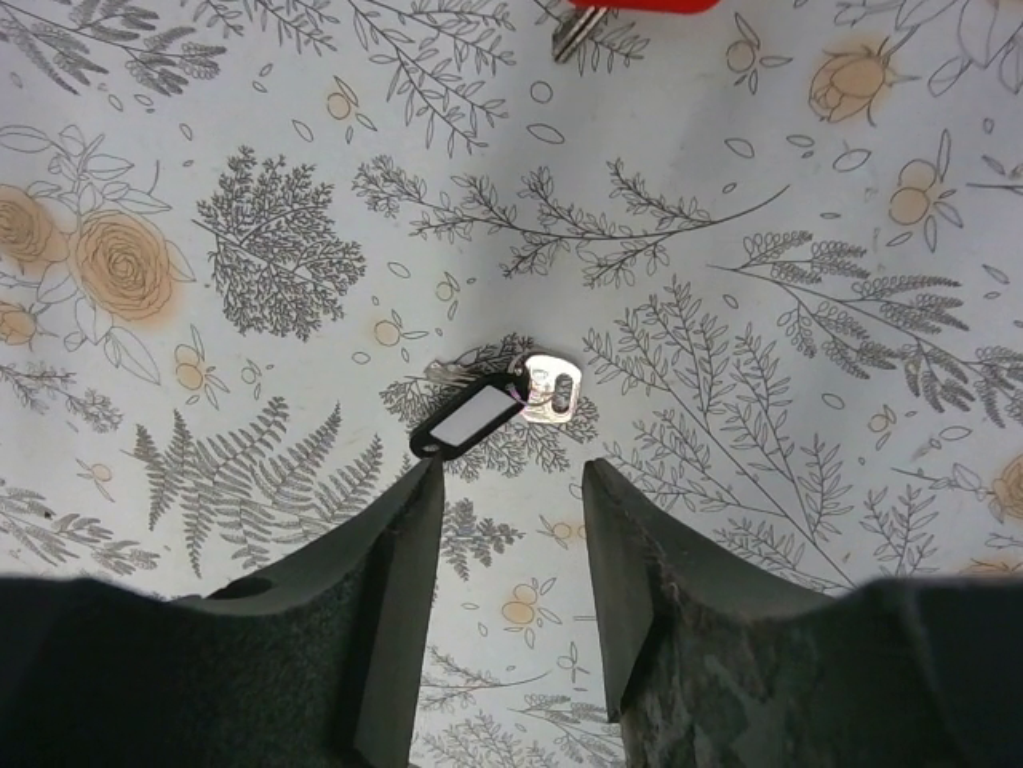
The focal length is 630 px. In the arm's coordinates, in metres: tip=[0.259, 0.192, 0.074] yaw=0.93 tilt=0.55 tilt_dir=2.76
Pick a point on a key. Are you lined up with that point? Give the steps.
Key: at (577, 28)
Going straight down, the gripper lands at: (547, 380)
Error right in the image ~ 0.008 m
Error up in the image ~ 0.103 m
Image right, in the arm's axes = (cos(yaw), sin(yaw)) = (cos(0.93), sin(0.93)) = (0.598, 0.802)
Image up, in the arm's axes = (-sin(yaw), cos(yaw)) = (-0.802, 0.598)
Move = error right * image right + error up * image up = 0.008 * (0.598, 0.802) + 0.103 * (-0.802, 0.598) = (-0.078, 0.068) m
Goal = tip + move = (0.259, 0.192) + (-0.078, 0.068) = (0.181, 0.260) m
Length of the move = sqrt((-0.078)**2 + 0.068**2) = 0.103 m
Lined up (within 0.02 m)? 0.103 >= 0.02, so no
